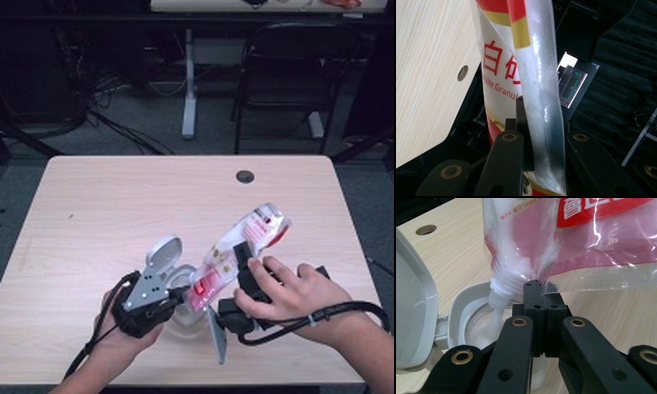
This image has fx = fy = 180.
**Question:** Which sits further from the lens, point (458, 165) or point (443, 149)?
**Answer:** point (443, 149)

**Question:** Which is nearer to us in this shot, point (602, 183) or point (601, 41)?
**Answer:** point (602, 183)

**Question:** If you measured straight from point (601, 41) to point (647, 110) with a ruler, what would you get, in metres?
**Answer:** 0.90 meters

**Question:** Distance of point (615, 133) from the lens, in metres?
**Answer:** 2.00 meters

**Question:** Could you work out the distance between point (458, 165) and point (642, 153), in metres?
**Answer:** 2.40 meters

